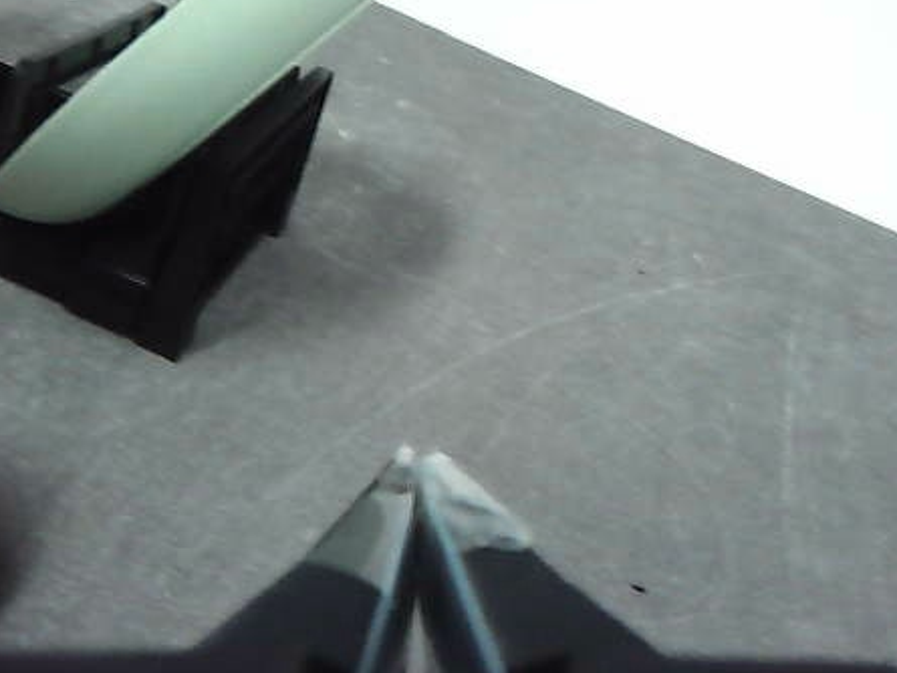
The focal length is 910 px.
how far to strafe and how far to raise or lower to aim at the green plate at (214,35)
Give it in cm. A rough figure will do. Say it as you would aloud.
Left five centimetres; up five centimetres
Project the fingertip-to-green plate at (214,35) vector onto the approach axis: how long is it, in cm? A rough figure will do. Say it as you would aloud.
Thirteen centimetres
